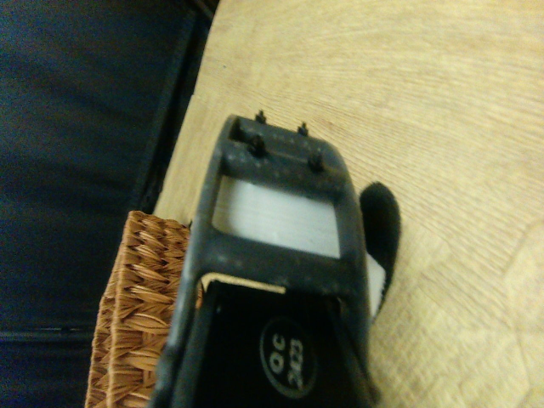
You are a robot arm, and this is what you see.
The z-distance from the camera to point column 19, row 56 is 44.0 centimetres.
The straight-line distance between point column 458, row 102 and point column 531, row 99 is 2.4 centimetres.
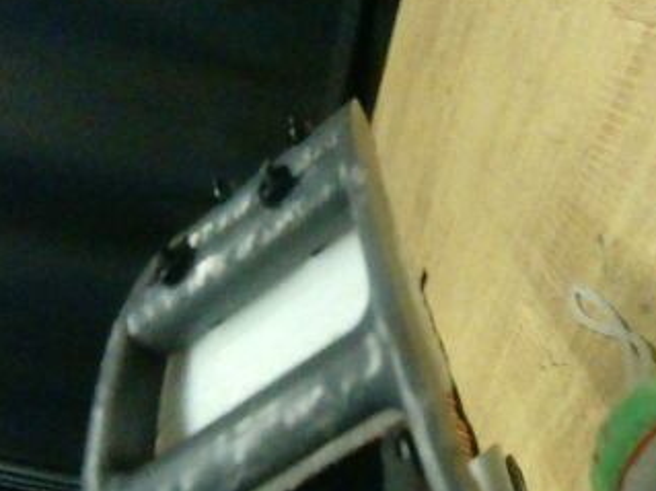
The z-distance from the camera to point column 105, row 169 is 54.6 centimetres.
The straight-line distance between point column 5, row 331 and point column 233, row 157 is 24.3 centimetres.
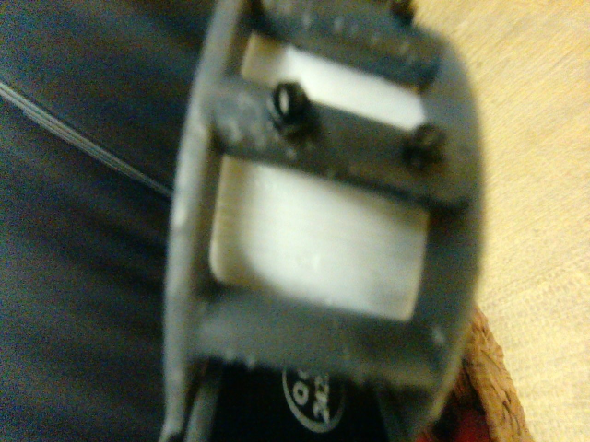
The z-distance from the camera to point column 560, row 141 is 17.8 centimetres.
The straight-line distance between point column 564, row 386 and point column 560, row 141 is 14.1 centimetres.
